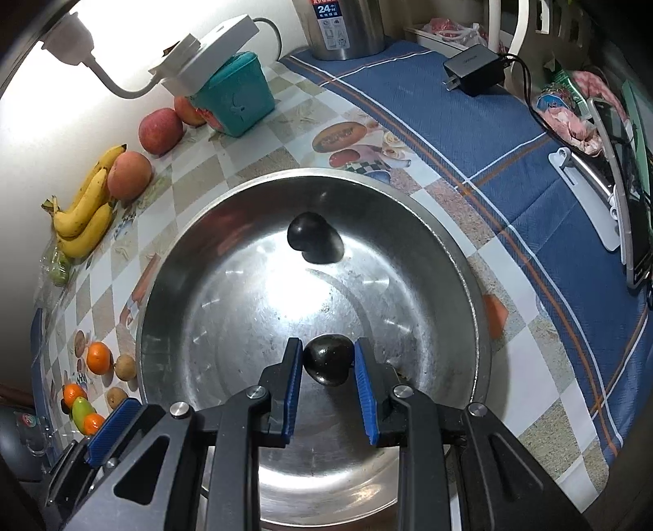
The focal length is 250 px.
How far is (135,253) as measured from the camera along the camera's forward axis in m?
0.230

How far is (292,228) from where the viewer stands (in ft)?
0.532

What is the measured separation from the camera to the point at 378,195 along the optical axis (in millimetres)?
140

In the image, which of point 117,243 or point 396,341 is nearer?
point 396,341

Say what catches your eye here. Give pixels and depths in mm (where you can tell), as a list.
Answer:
- steel bowl (449, 253): 119 mm
- charger (474, 74)

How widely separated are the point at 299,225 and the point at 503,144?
206 millimetres

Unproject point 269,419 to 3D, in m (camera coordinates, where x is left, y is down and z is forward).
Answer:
(0.018, 0.044, 0.069)

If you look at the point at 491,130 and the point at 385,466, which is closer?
the point at 385,466

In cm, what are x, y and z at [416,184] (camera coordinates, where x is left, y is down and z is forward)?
(-6.9, -7.3, 17.1)

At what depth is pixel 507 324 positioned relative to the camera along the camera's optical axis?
127mm

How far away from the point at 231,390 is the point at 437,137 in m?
0.267

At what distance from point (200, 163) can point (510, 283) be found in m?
0.324

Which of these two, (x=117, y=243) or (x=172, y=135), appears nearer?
(x=117, y=243)

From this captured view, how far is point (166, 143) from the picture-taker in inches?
10.70

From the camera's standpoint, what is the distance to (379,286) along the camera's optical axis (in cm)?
15.5

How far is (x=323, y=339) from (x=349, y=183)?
0.094 meters

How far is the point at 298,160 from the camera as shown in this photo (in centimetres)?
20.5

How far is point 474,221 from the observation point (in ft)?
0.497
